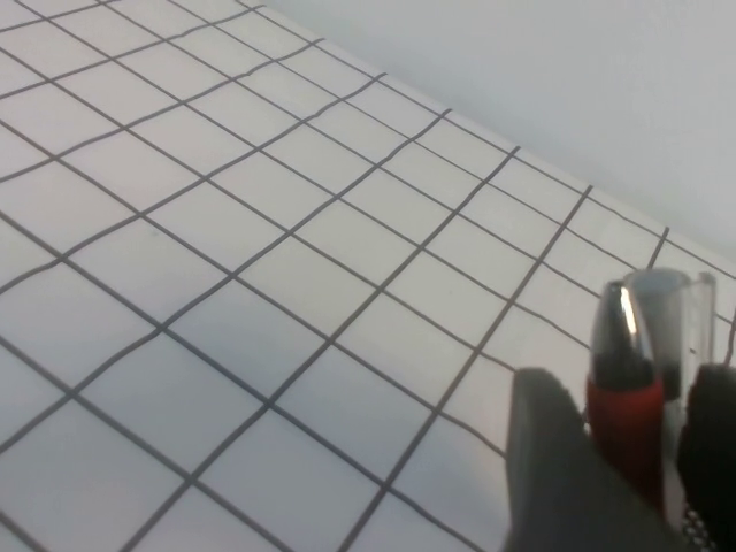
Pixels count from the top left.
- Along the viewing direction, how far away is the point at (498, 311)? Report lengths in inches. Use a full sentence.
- The point at (498, 311) lies at roughly 11.7 in from the camera.
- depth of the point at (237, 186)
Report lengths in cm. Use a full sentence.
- The distance between the lens and the point at (237, 186) is 30.9 cm.
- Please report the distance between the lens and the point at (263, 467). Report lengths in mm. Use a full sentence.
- Along the camera's viewing axis, the point at (263, 467) is 213 mm out.
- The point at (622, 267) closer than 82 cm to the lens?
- Yes.
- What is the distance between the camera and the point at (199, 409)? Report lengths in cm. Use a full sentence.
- From the viewpoint of this photo, the point at (199, 409) is 22.1 cm away.
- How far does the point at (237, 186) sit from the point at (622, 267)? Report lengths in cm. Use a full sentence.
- The distance separating the point at (622, 267) and the point at (237, 186) is roughly 19.1 cm.
